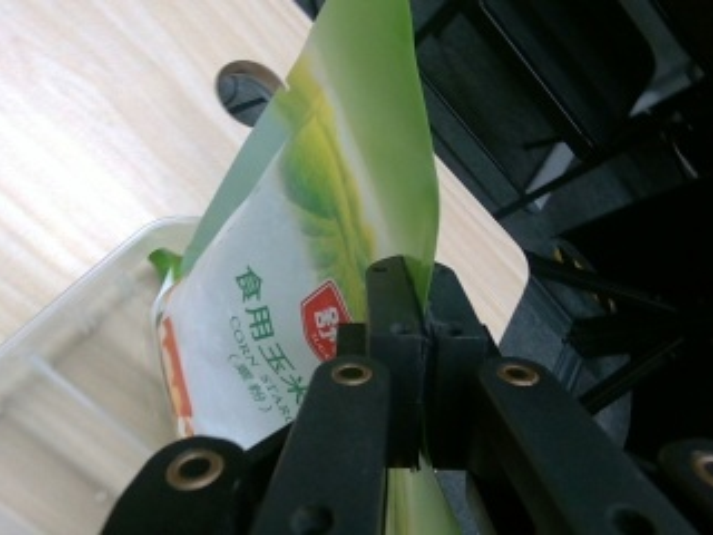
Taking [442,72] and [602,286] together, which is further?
[442,72]

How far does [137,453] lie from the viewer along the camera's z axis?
9.27 inches

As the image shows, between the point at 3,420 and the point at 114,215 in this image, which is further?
the point at 114,215

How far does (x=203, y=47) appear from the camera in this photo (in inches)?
12.24

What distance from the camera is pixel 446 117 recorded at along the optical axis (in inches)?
54.65

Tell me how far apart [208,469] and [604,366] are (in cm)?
151.2

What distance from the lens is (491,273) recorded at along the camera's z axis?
0.386 meters

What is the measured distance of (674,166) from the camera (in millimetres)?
1998

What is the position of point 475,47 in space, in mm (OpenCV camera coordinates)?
(380, -701, 1534)

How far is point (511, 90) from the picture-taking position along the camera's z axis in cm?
157.1

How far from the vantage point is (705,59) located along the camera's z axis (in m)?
0.766

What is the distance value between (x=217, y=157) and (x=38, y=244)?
4.22 inches

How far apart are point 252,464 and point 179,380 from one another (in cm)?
14.6

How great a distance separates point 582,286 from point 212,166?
119.8 cm

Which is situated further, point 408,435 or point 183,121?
point 183,121

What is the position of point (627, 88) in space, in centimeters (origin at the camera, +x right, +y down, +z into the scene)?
(58.5, -38.8, 103.2)

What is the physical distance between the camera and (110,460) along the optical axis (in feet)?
0.753

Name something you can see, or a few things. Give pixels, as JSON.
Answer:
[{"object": "green-and-white pouch", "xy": [281, 277]}]
